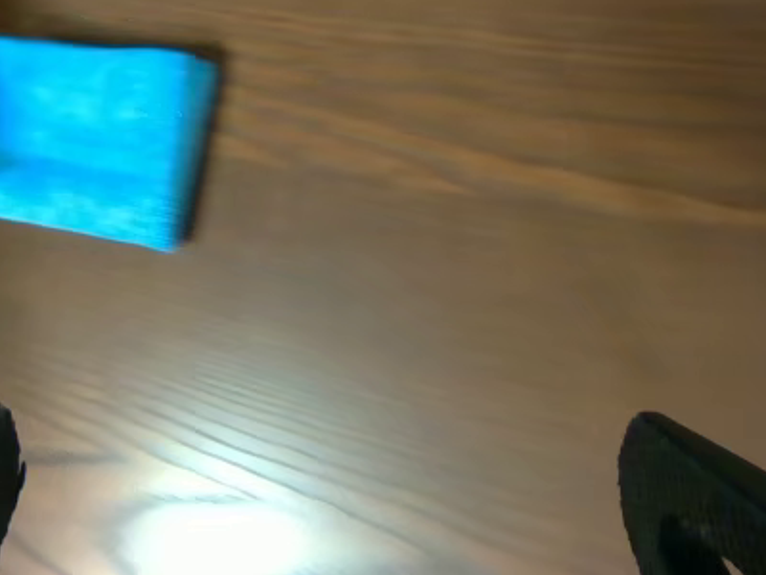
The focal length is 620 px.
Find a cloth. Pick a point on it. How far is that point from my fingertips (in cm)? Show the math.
Where the fingertips would meet: at (310, 457), depth ~ 9.5 cm
Cloth: at (64, 144), depth ~ 34.7 cm
Forward = object depth - fingertip depth = 34.7 - 9.5 = 25.2 cm
Right of the fingertips ~ -13.9 cm
Down from the fingertips ~ -8.2 cm
Straight-line distance = sqrt(forward**2 + right**2 + down**2) = sqrt(25.2**2 + (-13.9)**2 + (-8.2)**2) = 29.9 cm
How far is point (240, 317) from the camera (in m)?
0.343
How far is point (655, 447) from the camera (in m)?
0.084
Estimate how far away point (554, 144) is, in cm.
31.4
